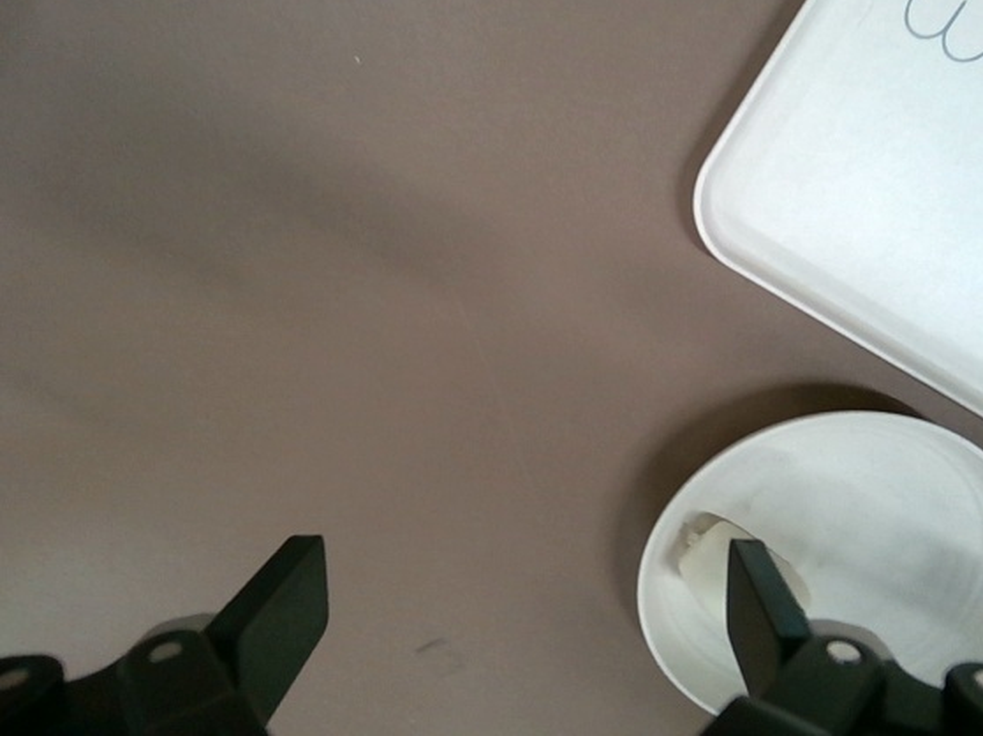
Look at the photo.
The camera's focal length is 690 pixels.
[request] After a 0.3 meters push forward along its pointing axis, is the end effector still shy of the tray at 916,191?
A. No
B. Yes
[reply] A
[request] Move the jaws to point at the tray at 916,191: how far each way?
A. 0.17 meters to the right, then 0.11 meters up
B. 0.17 meters to the left, then 0.11 meters up
C. 0.17 meters to the right, then 0.11 meters down
D. 0.17 meters to the left, then 0.11 meters down
[reply] A
[request] To get my fingers lined up with the bun at 700,546, which way and how far do I move sideways?
A. 0.08 meters to the left
B. 0.08 meters to the right
[reply] B
[request] The gripper must shift which way to line up with the plate at 899,544, left or right?
A. right
B. left
[reply] A
[request] Would a 0.11 meters advance of the TCP along its approach vector fall short of the plate at 899,544?
A. Yes
B. No
[reply] A
